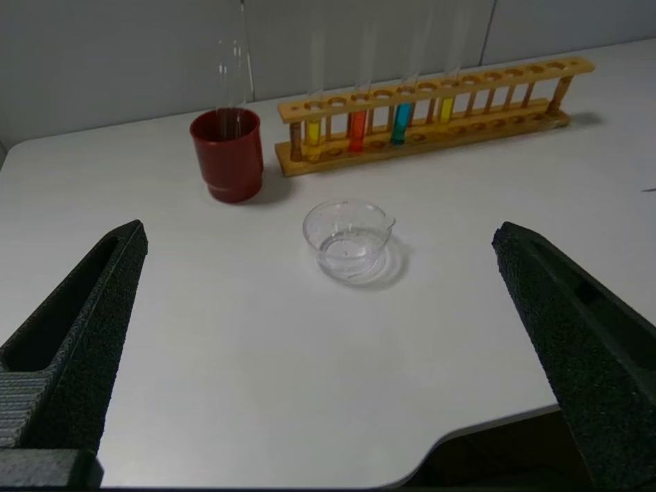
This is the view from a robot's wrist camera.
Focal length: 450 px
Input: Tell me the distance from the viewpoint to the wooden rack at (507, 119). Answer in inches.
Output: 23.4 in
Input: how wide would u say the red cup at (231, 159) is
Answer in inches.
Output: 2.9 in
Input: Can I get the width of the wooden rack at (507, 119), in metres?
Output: 0.088 m
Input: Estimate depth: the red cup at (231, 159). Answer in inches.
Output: 20.0 in
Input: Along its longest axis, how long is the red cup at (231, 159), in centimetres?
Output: 11.2 cm
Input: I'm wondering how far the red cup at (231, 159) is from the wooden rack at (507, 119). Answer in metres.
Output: 0.374 m
